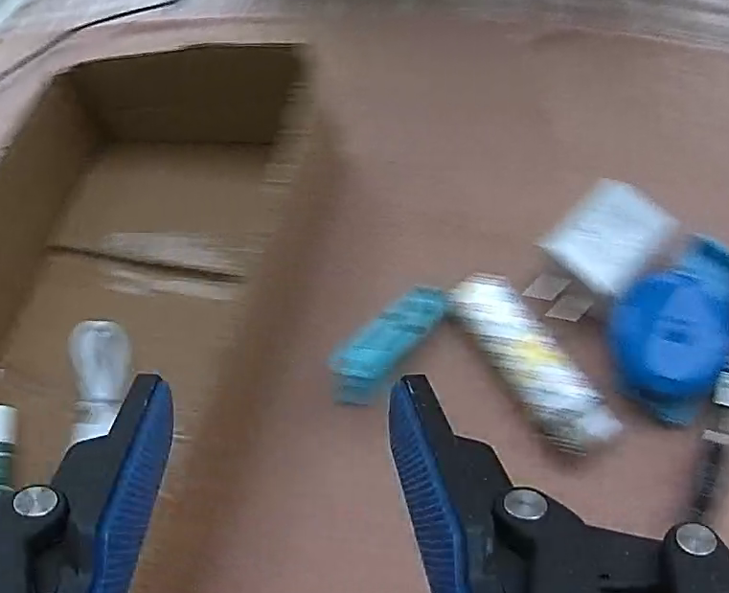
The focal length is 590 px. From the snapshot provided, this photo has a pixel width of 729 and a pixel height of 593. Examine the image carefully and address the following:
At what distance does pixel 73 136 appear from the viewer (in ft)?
1.006

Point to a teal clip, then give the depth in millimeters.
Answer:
(387,344), 222 millimeters

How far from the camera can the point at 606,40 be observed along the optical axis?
29.6 centimetres

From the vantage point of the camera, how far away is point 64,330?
10.82 inches

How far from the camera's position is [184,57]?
264mm

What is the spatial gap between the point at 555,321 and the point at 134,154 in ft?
0.809

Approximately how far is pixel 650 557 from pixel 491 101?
259 mm

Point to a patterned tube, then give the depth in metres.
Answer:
[535,377], 0.215 metres

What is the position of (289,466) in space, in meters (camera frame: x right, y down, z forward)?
(-0.028, 0.068, 0.229)

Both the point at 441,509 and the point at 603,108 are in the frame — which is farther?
the point at 603,108

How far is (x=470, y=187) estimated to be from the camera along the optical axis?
0.270 meters

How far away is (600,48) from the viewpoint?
0.964 feet

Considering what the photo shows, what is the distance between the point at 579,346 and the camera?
0.742 feet

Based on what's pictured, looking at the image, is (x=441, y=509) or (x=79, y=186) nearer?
(x=441, y=509)

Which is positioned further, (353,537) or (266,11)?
(266,11)

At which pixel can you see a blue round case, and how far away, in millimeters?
[674, 334], 202 millimeters

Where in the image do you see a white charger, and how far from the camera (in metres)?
(607, 234), 0.221 metres

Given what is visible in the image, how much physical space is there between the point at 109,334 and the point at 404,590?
0.173 m

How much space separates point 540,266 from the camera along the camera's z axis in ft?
0.805

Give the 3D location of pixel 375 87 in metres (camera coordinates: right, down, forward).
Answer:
(0.008, -0.114, 0.313)

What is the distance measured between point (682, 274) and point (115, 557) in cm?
23.3
